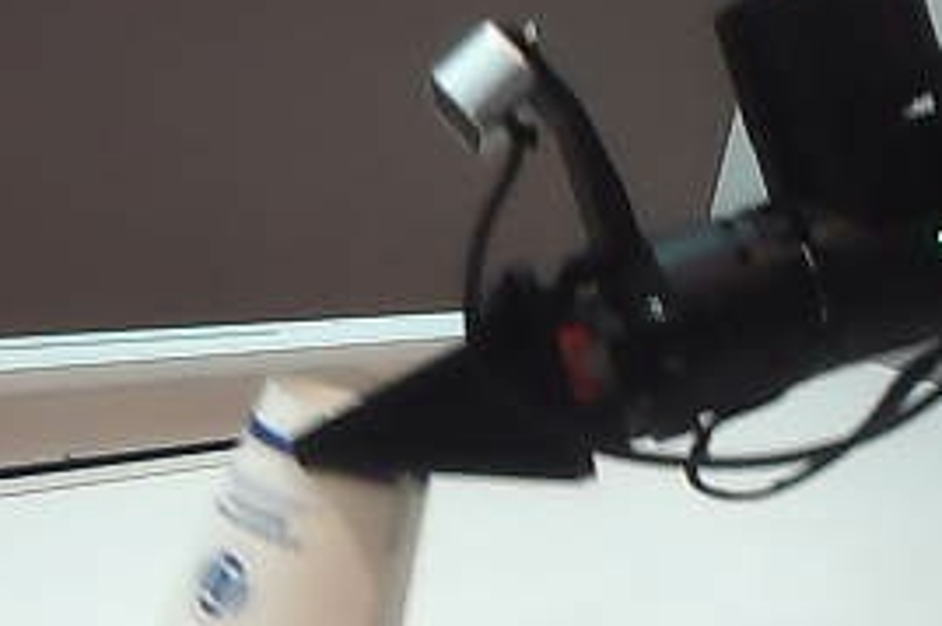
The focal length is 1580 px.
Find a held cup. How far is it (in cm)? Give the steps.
Pixel: (302, 578)
Edges: (208, 533), (416, 563)
Apparent size = sqrt((416 - 208)**2 + (563 - 533)**2) = 210 px
Real size ~ 6.0 cm
Distance = focal length * real size / apparent size = 1580 * 6.0 / 210 = 45.1 cm
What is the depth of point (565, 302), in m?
0.430
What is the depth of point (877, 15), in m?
0.447
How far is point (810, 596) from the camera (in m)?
0.770
